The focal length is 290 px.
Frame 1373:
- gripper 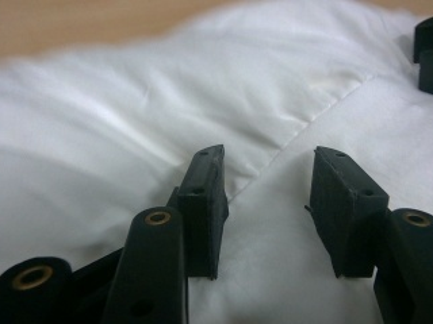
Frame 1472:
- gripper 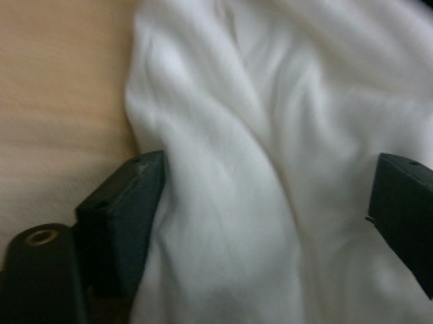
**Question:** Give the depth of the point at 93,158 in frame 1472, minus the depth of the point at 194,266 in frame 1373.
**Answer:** 0.020m

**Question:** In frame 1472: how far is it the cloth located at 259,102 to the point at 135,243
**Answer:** 0.070m

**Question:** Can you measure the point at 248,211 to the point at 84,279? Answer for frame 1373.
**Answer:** 0.081m

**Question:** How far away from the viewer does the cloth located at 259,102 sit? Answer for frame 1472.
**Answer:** 0.116m

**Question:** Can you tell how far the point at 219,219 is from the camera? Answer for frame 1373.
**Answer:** 0.101m

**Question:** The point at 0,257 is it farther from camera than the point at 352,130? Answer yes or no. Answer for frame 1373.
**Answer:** no

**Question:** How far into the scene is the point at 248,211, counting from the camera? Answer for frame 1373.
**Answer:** 0.135m

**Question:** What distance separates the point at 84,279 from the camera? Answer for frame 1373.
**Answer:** 0.067m

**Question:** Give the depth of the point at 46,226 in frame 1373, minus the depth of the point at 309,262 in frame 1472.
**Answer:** 0.056m

